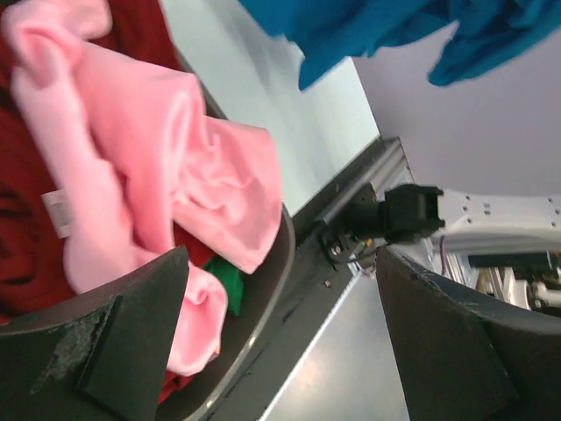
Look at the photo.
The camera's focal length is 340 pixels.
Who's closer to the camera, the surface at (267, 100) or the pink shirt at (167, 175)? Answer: The pink shirt at (167, 175) is nearer the lens.
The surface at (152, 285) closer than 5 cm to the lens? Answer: no
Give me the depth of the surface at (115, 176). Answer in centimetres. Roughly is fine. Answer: 19 cm, roughly.
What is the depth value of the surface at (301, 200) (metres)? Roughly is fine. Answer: The depth is 0.52 m.
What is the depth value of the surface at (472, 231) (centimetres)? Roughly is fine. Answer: Roughly 49 cm.
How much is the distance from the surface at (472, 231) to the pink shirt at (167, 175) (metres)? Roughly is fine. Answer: approx 0.45 m
